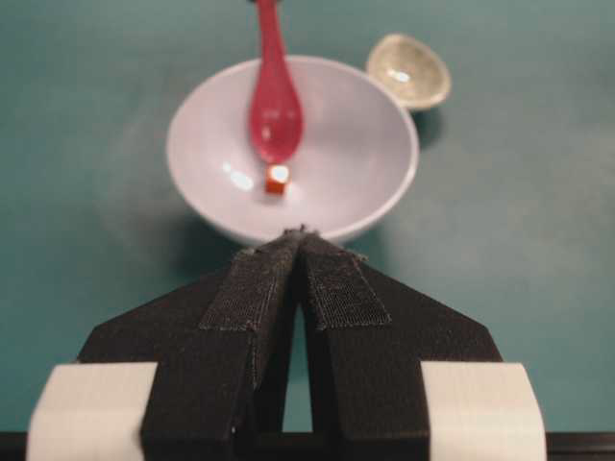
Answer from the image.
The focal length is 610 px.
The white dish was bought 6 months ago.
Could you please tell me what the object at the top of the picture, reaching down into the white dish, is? A red spoon-like utensil
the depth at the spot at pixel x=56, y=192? ~0.394 meters
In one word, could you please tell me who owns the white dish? Unknown
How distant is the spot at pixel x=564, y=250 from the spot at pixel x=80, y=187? ~0.307 meters
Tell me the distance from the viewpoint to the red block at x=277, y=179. ~0.383 meters
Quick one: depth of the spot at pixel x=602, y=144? ~0.425 meters
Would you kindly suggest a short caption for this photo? Robot gripper above a tabletop dish
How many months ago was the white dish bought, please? The white dish was bought 6 months ago.
